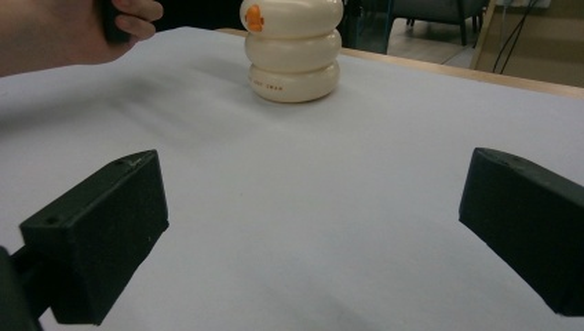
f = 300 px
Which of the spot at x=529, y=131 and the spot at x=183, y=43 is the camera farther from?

The spot at x=183, y=43.

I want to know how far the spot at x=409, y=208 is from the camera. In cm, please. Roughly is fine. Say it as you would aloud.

Nineteen centimetres.

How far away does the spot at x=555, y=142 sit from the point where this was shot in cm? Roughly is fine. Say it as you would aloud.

Twenty-four centimetres.

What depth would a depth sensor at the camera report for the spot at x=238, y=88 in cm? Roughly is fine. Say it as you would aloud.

Thirty-six centimetres.

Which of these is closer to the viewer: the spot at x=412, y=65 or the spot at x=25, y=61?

The spot at x=25, y=61.

